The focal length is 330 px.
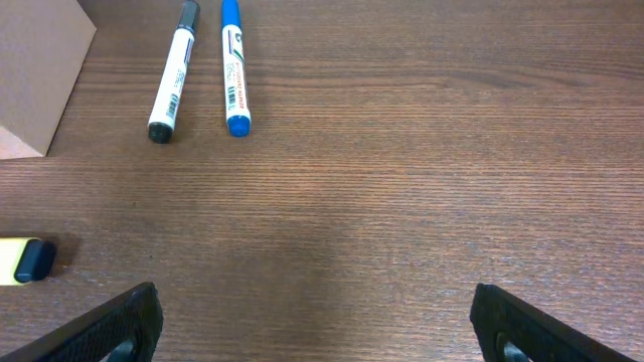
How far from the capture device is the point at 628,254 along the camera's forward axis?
17.5cm

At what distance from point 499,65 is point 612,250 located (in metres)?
0.144

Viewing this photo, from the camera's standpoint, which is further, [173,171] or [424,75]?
[424,75]

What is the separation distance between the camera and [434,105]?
229 millimetres

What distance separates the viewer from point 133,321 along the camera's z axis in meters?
0.081

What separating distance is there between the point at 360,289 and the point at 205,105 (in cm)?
16.6

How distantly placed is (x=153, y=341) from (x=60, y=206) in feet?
0.535

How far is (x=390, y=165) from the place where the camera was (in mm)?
207

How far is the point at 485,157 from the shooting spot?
207mm

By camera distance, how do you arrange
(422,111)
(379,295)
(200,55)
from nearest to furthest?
(379,295) → (422,111) → (200,55)

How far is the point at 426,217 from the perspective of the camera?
0.190 meters

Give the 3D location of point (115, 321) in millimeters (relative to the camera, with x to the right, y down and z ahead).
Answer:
(-46, 32, 73)

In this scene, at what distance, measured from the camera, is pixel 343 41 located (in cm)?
26.3

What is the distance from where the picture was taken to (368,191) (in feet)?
0.652

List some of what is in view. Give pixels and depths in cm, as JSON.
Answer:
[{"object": "blue marker", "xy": [234, 69], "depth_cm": 23.0}, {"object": "black marker", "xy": [172, 73], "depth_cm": 23.4}, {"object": "yellow highlighter", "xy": [20, 260], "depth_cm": 17.3}]

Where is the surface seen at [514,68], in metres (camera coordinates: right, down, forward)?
(0.146, -0.083, 0.242)

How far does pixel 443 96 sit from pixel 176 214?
0.642 ft

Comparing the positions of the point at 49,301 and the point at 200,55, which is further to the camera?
the point at 200,55
